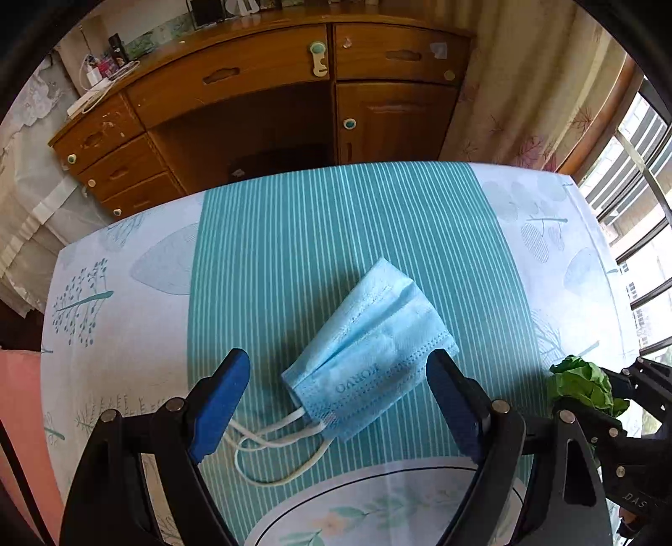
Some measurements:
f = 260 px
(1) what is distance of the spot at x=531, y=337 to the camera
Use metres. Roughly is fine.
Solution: About 0.13 m from the camera.
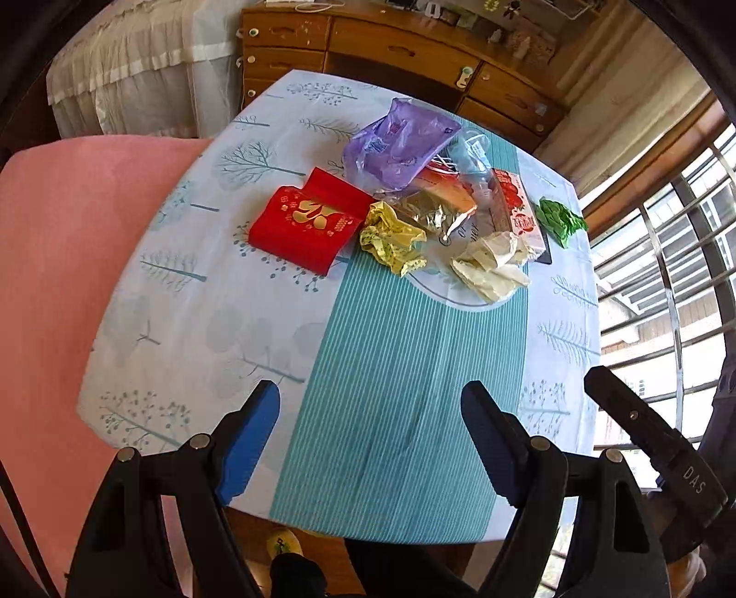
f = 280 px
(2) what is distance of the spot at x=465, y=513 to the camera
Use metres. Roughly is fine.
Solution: About 0.23 m from the camera.
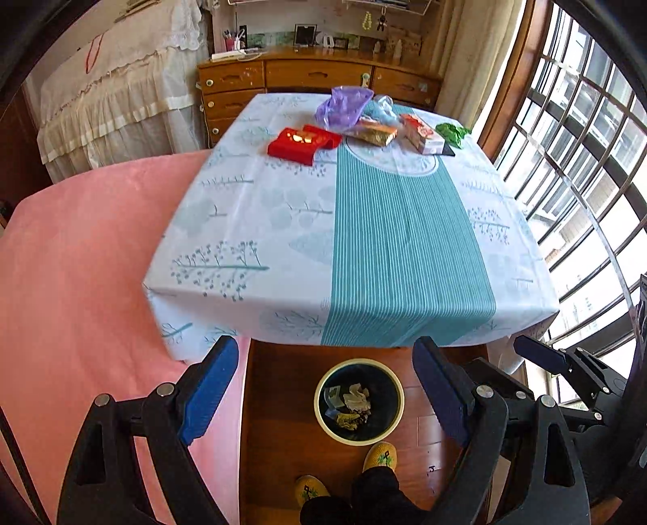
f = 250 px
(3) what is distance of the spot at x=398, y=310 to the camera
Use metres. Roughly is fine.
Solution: About 0.28 m from the camera.
